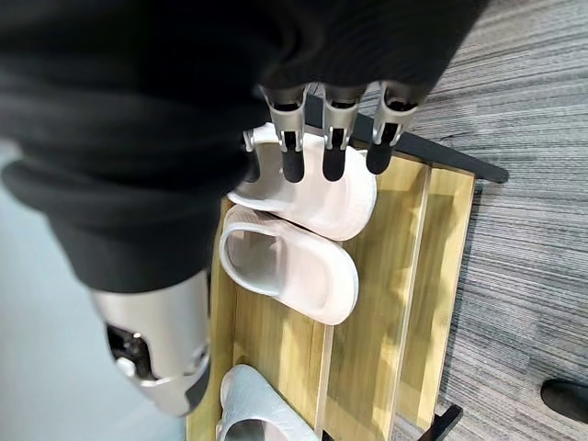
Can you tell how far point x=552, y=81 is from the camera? 44.9 centimeters
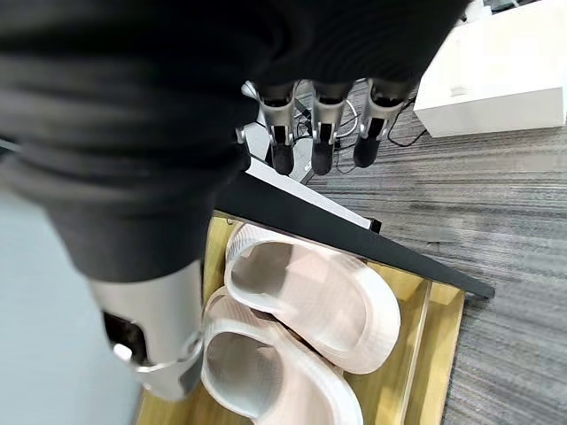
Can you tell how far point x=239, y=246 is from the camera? 26.1 centimeters
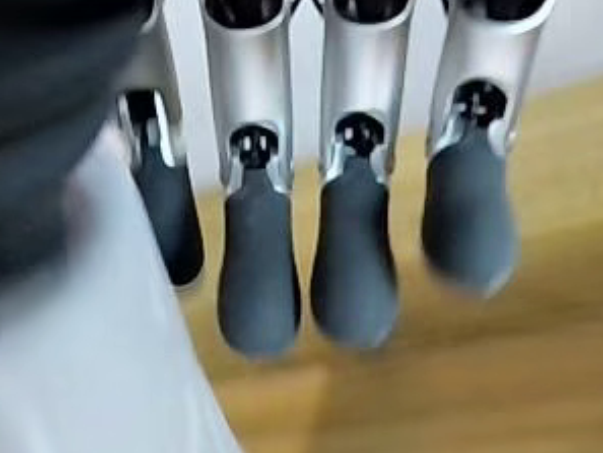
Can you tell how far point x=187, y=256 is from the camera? 12.6 centimeters
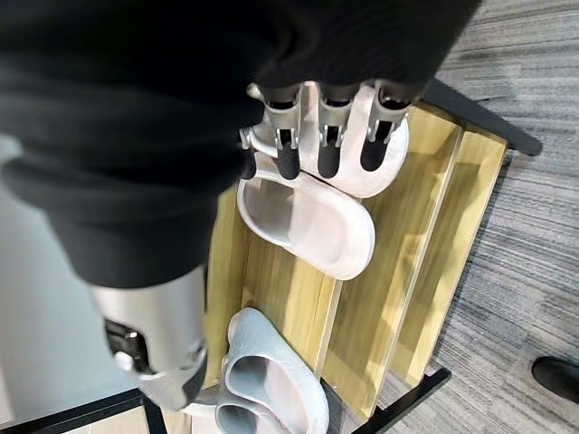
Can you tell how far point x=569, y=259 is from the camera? 44.7 centimeters
